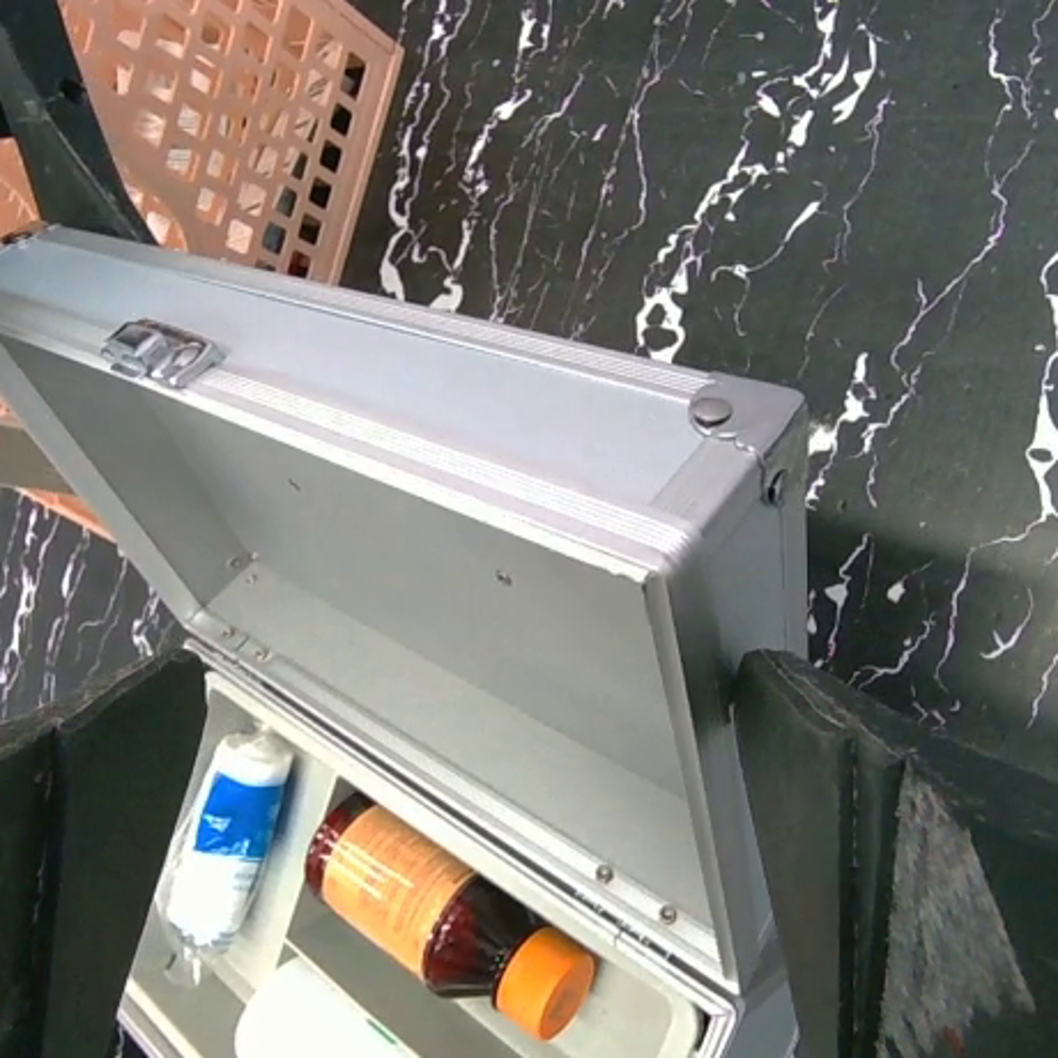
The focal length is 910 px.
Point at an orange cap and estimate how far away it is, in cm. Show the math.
Pixel: (548, 976)
Endpoints: (510, 959), (581, 1006)
Apparent size = sqrt((581 - 510)**2 + (1006 - 959)**2) = 85 px
True size ~ 2.7 cm
Depth = focal length * true size / apparent size = 910 * 2.7 / 85 = 28.9 cm
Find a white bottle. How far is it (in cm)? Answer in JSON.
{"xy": [221, 845], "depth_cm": 35.8}
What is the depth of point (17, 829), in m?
0.09
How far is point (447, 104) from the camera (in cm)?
48.5
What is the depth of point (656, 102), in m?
0.41
